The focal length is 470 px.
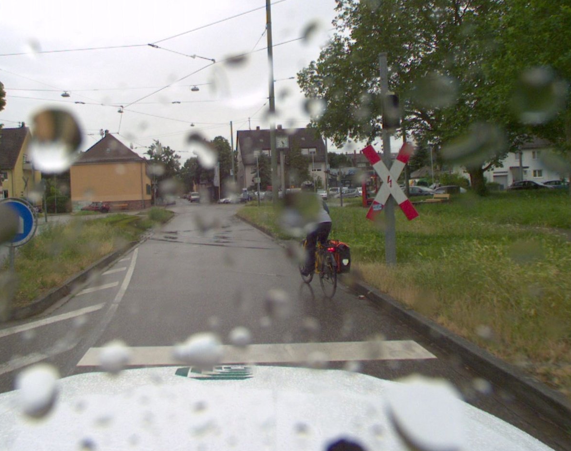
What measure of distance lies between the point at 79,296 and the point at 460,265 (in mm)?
4987

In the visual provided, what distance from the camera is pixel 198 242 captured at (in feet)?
48.5

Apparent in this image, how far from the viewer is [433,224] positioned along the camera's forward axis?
13028mm

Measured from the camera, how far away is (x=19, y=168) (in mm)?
63506

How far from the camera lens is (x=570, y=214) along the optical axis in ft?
50.4

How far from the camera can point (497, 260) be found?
6672 millimetres

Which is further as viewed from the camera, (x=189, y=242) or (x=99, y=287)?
(x=189, y=242)

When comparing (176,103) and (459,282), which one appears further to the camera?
(176,103)

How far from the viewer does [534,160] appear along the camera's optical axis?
77388 millimetres

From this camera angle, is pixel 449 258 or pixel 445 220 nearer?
pixel 449 258

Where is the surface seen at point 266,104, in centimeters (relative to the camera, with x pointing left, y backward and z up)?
(125, -2540, 659)

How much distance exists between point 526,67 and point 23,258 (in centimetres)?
1964

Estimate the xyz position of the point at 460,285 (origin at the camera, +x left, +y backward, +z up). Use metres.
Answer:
(-1.98, -6.04, -0.67)

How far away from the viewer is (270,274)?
8.51m

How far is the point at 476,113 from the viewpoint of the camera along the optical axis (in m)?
26.7

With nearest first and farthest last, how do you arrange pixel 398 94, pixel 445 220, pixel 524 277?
pixel 524 277
pixel 445 220
pixel 398 94

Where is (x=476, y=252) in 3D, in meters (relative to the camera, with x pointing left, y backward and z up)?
(-2.56, -7.14, -0.34)

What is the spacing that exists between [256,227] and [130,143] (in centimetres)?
5128

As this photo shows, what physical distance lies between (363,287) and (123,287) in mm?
3803

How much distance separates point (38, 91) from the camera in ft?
19.4

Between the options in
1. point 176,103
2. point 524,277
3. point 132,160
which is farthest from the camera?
point 132,160

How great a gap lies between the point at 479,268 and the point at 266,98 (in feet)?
63.5

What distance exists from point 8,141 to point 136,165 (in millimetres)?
21570
